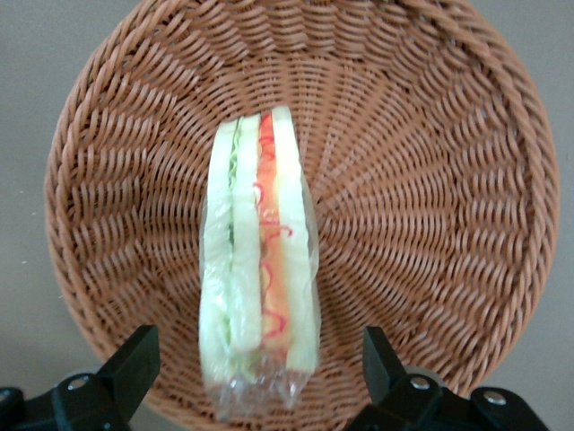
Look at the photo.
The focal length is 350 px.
Q1. What's the z-distance of the wrapped sandwich at (261, 260) from the camera (millimetres)? Digits only.
A1. 150

Q2. The wrapped sandwich at (261, 260) from the basket at (430, 135), distance (millimetres)? Digits only.
A2. 155

Q3. I need to know if the basket at (430, 135) is closer than 500 millimeters to the camera.
A3. yes

Q4. distance camera the spot at (73, 391)
[millimetres] Digits only.
A4. 101

Q5. Guess how far the spot at (282, 195) is from the lens. [millimetres] Digits only.
A5. 163

